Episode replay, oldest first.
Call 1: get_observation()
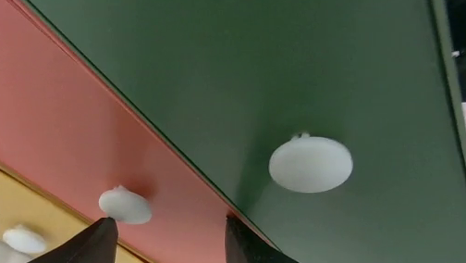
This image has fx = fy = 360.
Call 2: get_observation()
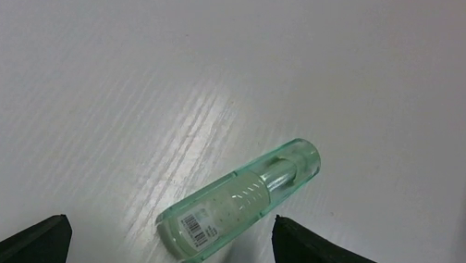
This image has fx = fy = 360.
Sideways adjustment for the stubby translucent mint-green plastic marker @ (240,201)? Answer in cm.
3.2 to the right
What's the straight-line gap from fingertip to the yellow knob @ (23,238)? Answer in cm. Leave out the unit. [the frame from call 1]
8.0
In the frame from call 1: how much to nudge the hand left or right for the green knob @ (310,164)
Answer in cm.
3.9 to the right
